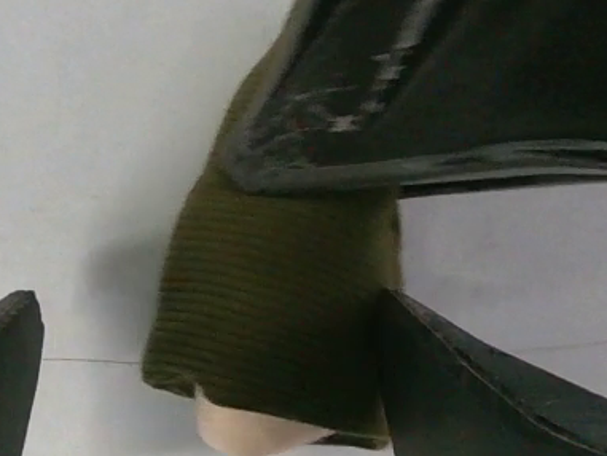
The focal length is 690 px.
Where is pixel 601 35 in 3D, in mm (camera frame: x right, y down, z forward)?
(38, -25, 95)

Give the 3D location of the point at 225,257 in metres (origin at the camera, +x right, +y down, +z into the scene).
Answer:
(-0.016, 0.006, 0.139)

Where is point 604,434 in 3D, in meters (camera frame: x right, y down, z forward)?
(0.032, 0.022, 0.078)

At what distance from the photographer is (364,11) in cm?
12.3

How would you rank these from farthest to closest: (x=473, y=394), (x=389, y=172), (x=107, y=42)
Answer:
1. (x=107, y=42)
2. (x=389, y=172)
3. (x=473, y=394)

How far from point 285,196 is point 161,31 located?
5.6 centimetres

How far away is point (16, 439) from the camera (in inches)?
4.86

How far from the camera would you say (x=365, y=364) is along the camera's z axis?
0.146m

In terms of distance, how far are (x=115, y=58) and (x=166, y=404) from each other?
8.9cm

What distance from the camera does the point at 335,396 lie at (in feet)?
0.463

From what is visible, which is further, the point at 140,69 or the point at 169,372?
the point at 140,69

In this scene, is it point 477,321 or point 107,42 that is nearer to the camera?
point 107,42

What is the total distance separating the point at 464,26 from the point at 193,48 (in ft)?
0.261

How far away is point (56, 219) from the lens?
0.159 m

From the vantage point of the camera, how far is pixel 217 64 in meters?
0.171

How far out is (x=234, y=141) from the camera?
0.494 ft

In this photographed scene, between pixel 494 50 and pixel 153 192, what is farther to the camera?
pixel 153 192

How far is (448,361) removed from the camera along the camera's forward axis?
4.20 inches

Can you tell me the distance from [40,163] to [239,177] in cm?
4.9

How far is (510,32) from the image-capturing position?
0.104m

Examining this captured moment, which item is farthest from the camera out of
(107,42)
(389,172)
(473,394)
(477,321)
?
(477,321)

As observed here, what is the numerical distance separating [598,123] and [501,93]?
0.051 feet
